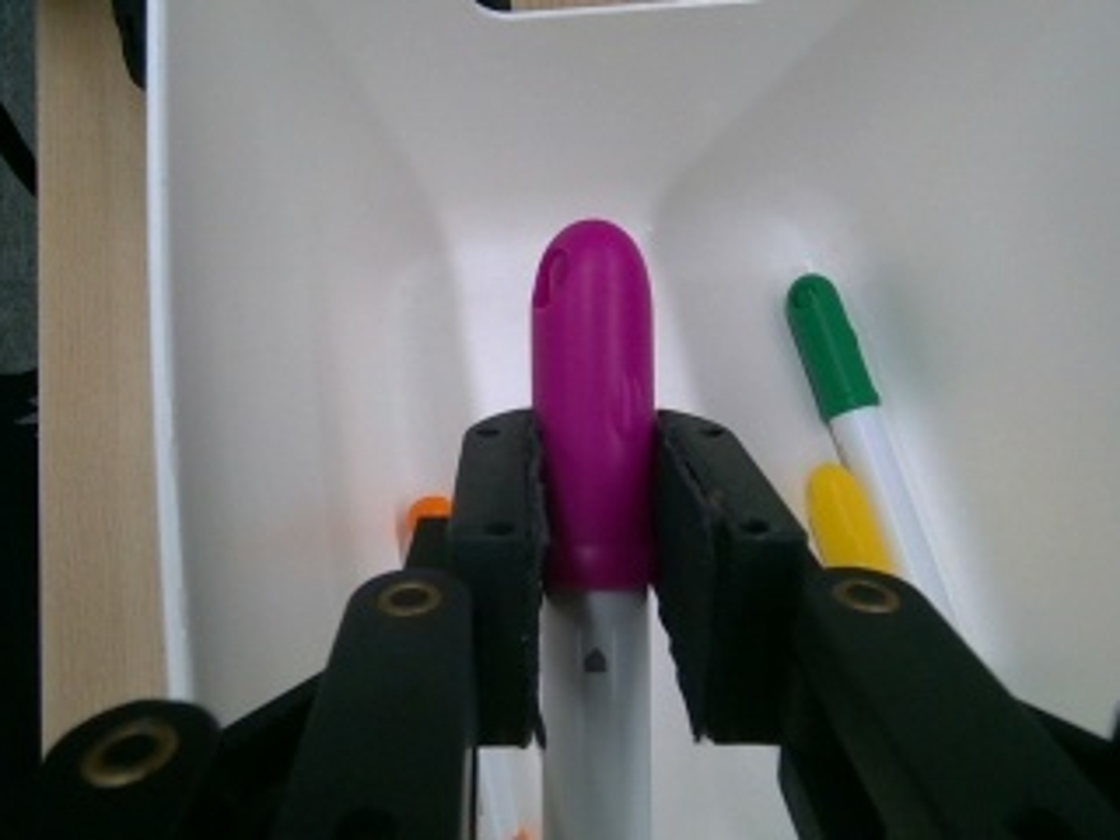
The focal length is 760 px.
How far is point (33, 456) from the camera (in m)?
0.300
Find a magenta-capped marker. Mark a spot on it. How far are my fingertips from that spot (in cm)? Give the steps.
Where the fingertips would meet: at (590, 464), depth ≈ 11.2 cm
Magenta-capped marker: at (589, 295), depth ≈ 10.7 cm
Forward = object depth - fingertip depth = 10.7 - 11.2 = -0.5 cm
Right of the fingertips ≈ -0.1 cm
Down from the fingertips ≈ -2.4 cm
Total distance = √(forward² + right² + down²) = √((-0.5)² + (-0.1)² + (-2.4)²) = 2.5 cm
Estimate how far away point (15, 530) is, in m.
0.285
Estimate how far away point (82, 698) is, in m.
0.202
